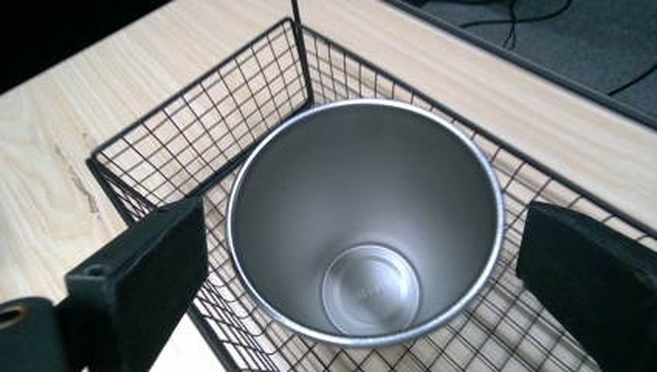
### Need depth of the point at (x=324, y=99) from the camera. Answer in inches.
11.0 in.

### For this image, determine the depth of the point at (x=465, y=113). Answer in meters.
Roughly 0.259 m from the viewpoint.

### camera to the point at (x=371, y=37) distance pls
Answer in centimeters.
Roughly 31.5 cm from the viewpoint.

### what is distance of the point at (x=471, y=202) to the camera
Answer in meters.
I'd estimate 0.118 m.

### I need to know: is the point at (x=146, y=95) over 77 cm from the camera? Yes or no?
No.

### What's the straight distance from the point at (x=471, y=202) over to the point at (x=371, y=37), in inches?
The distance is about 9.6 in.

